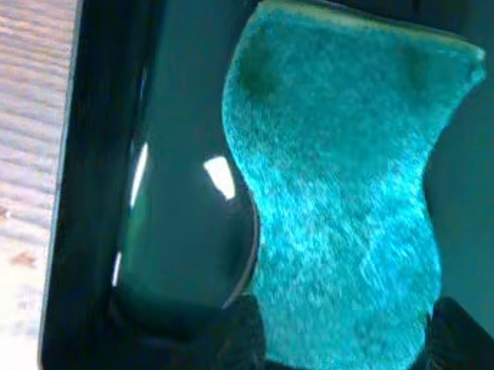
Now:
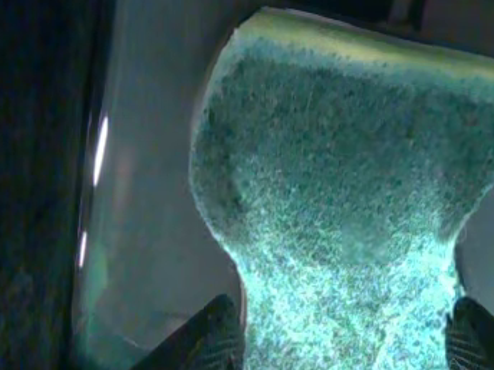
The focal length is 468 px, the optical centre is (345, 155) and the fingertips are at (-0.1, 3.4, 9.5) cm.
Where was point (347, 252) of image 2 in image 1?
[339, 169]
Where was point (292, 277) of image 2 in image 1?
[297, 196]
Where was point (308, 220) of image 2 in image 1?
[310, 143]
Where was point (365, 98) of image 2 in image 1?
[352, 49]
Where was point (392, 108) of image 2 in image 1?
[371, 57]
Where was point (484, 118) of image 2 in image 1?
[436, 65]
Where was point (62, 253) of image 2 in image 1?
[117, 184]
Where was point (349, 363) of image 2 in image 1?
[342, 265]
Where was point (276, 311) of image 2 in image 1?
[284, 229]
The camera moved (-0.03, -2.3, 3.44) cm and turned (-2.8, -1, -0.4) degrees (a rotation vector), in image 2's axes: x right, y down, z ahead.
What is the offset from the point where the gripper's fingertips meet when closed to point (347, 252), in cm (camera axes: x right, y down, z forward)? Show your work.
Same point in image 1: (339, 169)
Lens distortion: small
Without the rotation = (339, 169) rotated by (2.8, 1, 0.4) degrees = (347, 146)
Disparity in y = 146 − 252 = -106 px
Pixels from centre = 146 − 155 = -9 px
Depth = (focal length × move down − pixels from centre × move ahead) ÷ disparity = (468 × (-2.3) − (-9) × 3.44) ÷ (-106) = (-1076.4 − (-30.96)) ÷ (-106) = -1045.44 ÷ (-106) = 9.9 cm
Right of the camera = (x − centre x) × depth ÷ focal length = (347 − 345) × 9.9 ÷ 468 = 0.0 cm
Down from the camera = (y − centre y) × depth ÷ focal length = (252 − 155) × 9.9 ÷ 468 = 2.1 cm
Offset = (right, down, depth) − fingertips = (0.0, 2.1, 9.9) − (-0.1, 3.4, 9.5) = (0.1, -1.3, 0.4) cm
Would closing now pinch that exact spot? maybe
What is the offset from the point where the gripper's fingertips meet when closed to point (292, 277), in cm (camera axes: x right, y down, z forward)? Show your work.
Same point in image 1: (297, 196)
Lens distortion: small
Without the rotation = (297, 196) rotated by (2.8, 1, 0.4) degrees = (305, 173)
Disparity in y = 173 − 277 = -104 px
Pixels from centre = 173 − 155 = 18 px
Depth = (focal length × move down − pixels from centre × move ahead) ÷ disparity = (468 × (-2.3) − 18 × 3.44) ÷ (-104) = (-1076.4 − 61.92) ÷ (-104) = -1138.32 ÷ (-104) = 10.9 cm
Right of the camera = (x − centre x) × depth ÷ focal length = (292 − 345) × 10.9 ÷ 468 = -1.2 cm
Down from the camera = (y − centre y) × depth ÷ focal length = (277 − 155) × 10.9 ÷ 468 = 2.8 cm
Offset = (right, down, depth) − fingertips = (-1.2, 2.8, 10.9) − (-0.1, 3.4, 9.5) = (-1.1, -0.6, 1.4) cm
Would closing now pinch that exact spot? no
